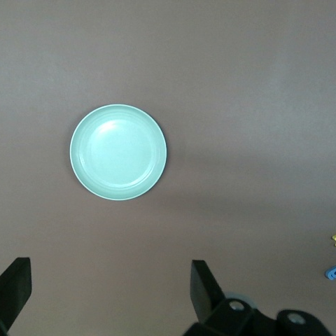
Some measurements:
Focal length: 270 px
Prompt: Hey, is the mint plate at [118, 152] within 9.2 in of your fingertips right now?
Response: No

